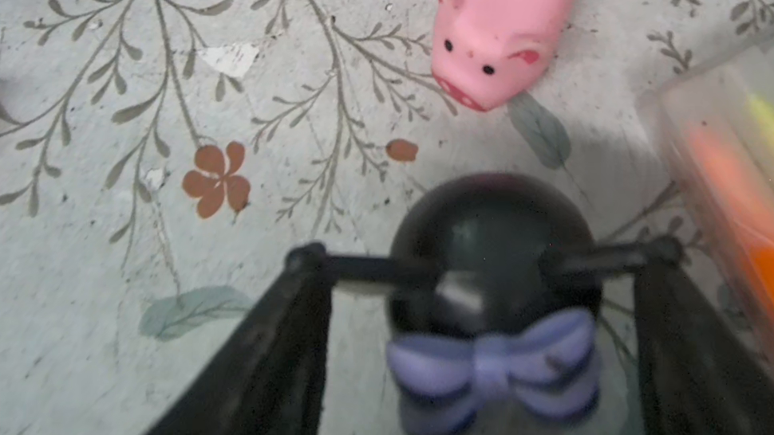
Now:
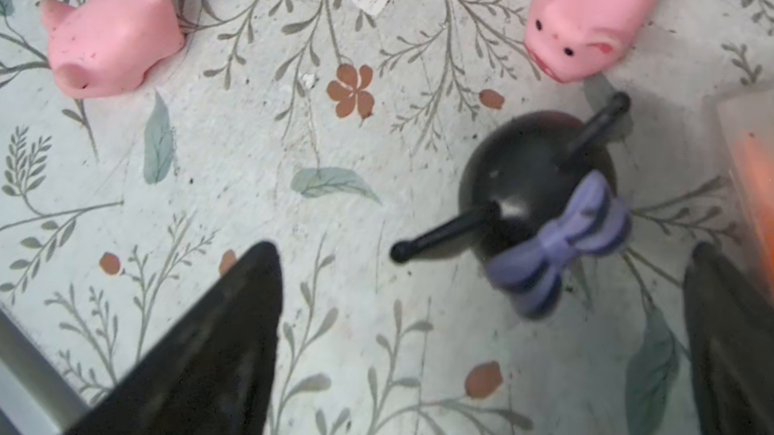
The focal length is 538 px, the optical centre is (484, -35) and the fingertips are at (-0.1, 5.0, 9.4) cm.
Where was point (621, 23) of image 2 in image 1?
[542, 25]
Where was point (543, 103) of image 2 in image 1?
[466, 143]
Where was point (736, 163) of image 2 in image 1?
[694, 158]
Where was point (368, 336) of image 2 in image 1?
out of view
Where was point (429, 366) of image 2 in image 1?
out of view
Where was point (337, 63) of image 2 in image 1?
[194, 147]
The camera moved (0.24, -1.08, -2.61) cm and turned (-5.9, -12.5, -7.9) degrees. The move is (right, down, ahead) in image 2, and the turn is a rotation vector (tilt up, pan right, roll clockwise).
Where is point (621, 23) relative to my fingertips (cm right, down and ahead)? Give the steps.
Match in image 1: (542, 25)
Lens distortion: small
Without the rotation = (542, 25) rotated by (5.9, 12.5, 7.9) degrees = (659, -13)
Shift in x = 659 - 621 = 38 px
Pixels from centre = 659 - 484 = 175 px
Depth = (focal length × move right - pixels from centre × move ahead) / shift = (538 × 0.24 - 175 × (-2.61)) / 38 = (129.12 - (-456.75)) / 38 = 585.87 / 38 = 15.4 cm
Right of the camera = (x - centre x) × depth / focal length = (621 - 484) × 15.4 / 538 = 3.9 cm
Down from the camera = (y - centre y) × depth / focal length = (23 - (-35)) × 15.4 / 538 = 1.7 cm
Offset = (right, down, depth) - fingertips = (3.9, 1.7, 15.4) - (-0.1, 5.0, 9.4) = (4.0, -3.3, 6.0) cm
If I closed now, would that point be between the fingertips? no
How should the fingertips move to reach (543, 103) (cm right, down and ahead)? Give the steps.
Match in image 1: (466, 143)
Lens distortion: small
Without the rotation = (466, 143) rotated by (5.9, 12.5, 7.9) degrees = (563, 89)
Shift in x = 563 - 543 = 20 px
Pixels from centre = 563 - 484 = 79 px
Depth = (focal length × move right - pixels from centre × move ahead) / shift = (538 × 0.24 - 79 × (-2.61)) / 20 = (129.12 - (-206.19)) / 20 = 335.31 / 20 = 16.8 cm
Right of the camera ≈ 1.9 cm
Down from the camera ≈ 4.0 cm
Offset = (right, down, depth) - fingertips = (1.9, 4.0, 16.8) - (-0.1, 5.0, 9.4) = (2.0, -1.0, 7.4) cm
If I closed now, would that point be between the fingertips? no
